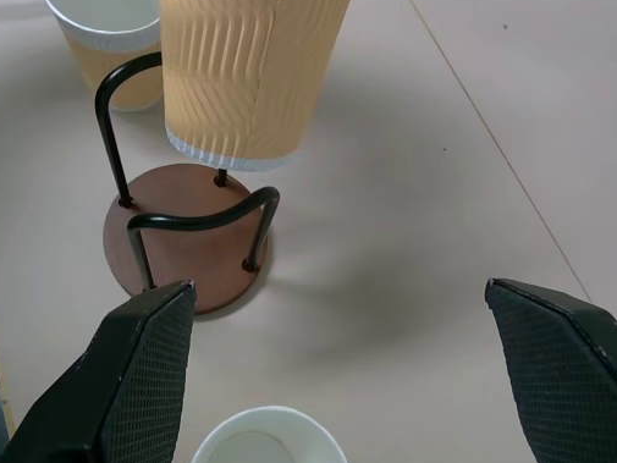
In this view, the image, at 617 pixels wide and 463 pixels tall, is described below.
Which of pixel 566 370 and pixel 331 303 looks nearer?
pixel 566 370

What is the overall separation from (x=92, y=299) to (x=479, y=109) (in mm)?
347

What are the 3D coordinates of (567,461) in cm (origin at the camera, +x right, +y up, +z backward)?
(4.0, -3.6, -7.6)

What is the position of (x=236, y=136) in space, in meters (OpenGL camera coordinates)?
(-0.026, 0.034, -0.176)

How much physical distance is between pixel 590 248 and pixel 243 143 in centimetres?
34.3

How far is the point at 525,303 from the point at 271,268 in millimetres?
248

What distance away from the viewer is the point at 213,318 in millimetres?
307

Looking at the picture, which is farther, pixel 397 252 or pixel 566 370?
pixel 397 252

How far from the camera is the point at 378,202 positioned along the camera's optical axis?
1.209ft

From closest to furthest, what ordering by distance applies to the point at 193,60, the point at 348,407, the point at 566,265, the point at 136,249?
the point at 193,60 < the point at 136,249 < the point at 348,407 < the point at 566,265

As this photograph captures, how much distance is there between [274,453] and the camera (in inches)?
10.75

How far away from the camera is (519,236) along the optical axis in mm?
389

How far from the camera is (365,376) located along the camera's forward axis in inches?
12.45

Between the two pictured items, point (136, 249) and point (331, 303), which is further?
point (331, 303)

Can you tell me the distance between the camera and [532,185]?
0.412m

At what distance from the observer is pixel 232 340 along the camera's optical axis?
304 mm

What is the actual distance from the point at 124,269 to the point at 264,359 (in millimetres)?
105

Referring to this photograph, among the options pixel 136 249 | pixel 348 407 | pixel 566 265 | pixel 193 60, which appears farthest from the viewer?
pixel 566 265

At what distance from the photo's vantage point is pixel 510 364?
0.097 metres

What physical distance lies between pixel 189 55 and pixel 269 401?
0.699 feet

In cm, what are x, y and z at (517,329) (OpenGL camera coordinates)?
(4.0, -1.9, -9.3)

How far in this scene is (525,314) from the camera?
0.293 feet

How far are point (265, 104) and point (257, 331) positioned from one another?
179 millimetres
